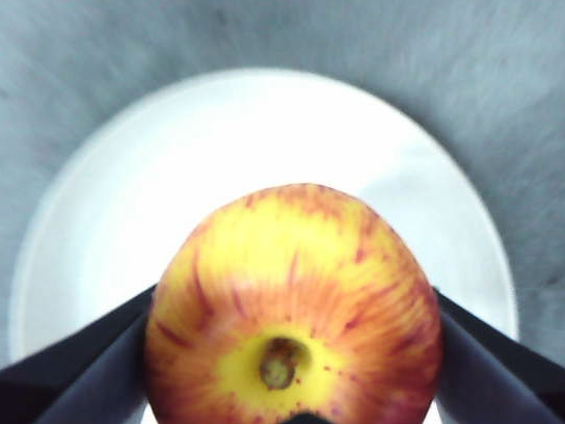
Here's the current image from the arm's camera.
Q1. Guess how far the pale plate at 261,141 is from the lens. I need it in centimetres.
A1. 21.1 cm

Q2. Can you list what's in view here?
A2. I can see a red and yellow apple, a white plate, dark gripper fingers and a grey surface.

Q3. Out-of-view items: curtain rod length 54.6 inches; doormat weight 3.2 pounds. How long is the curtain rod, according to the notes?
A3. The curtain rod is 54.6 inches long.

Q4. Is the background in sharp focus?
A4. No, the background is noticeably blurry.

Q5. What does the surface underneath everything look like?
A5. It is a mottled grey surface.

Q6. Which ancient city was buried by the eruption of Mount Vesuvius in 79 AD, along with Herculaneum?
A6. Pompeii

